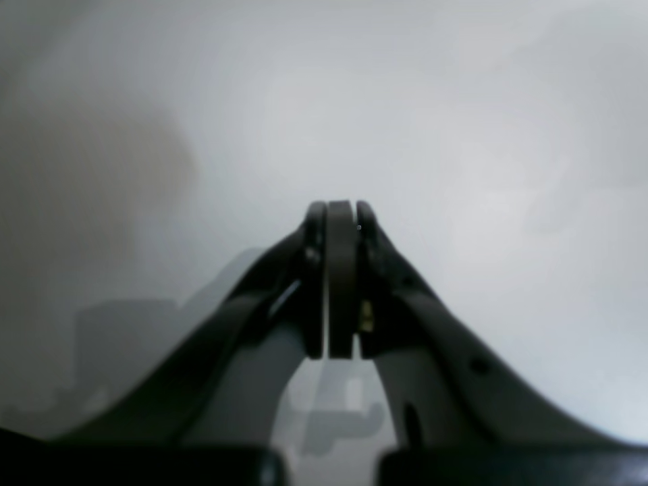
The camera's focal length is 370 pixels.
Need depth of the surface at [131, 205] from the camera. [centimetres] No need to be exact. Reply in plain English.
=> 19 cm or so.
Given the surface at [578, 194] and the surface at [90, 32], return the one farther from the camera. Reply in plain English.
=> The surface at [90, 32] is deeper.
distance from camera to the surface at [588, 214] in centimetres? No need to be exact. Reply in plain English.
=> Roughly 17 cm.
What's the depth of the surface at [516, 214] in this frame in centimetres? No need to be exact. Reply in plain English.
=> Roughly 17 cm.
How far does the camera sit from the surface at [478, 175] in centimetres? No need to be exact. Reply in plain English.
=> Roughly 17 cm.
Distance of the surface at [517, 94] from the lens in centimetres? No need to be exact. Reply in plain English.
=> Approximately 17 cm.
